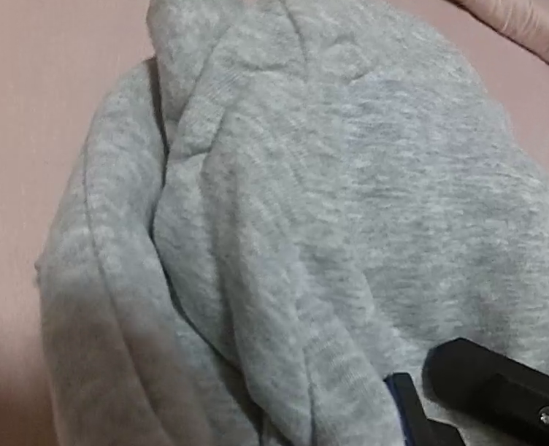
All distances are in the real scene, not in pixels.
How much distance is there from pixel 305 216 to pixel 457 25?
0.479m

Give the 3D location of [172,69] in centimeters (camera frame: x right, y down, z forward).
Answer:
(-2.9, -4.3, 11.7)

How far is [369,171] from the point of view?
12.9cm

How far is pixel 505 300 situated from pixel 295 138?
0.078m

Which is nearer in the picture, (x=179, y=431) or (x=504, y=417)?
(x=179, y=431)

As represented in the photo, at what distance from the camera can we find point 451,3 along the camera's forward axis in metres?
0.525

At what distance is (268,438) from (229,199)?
2.06 inches

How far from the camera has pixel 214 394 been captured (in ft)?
0.299

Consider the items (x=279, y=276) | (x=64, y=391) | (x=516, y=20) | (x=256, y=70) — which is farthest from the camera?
(x=516, y=20)

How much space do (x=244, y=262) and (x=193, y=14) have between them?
0.079m

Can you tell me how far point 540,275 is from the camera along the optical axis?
0.119 metres

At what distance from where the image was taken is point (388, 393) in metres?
0.085

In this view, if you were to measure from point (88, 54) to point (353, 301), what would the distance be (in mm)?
177

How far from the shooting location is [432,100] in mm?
140

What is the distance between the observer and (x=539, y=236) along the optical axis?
0.124 meters

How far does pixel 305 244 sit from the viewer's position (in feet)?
0.342

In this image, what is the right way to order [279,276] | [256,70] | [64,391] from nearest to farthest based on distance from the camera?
[64,391]
[279,276]
[256,70]

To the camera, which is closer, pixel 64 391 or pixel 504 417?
pixel 64 391

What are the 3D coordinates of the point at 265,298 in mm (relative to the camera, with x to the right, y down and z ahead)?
(-2, 15, 91)

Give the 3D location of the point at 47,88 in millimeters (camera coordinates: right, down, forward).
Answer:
(-102, -62, 175)

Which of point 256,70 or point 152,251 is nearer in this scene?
point 152,251

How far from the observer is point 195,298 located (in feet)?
0.318

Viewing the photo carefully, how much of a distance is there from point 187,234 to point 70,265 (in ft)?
0.091
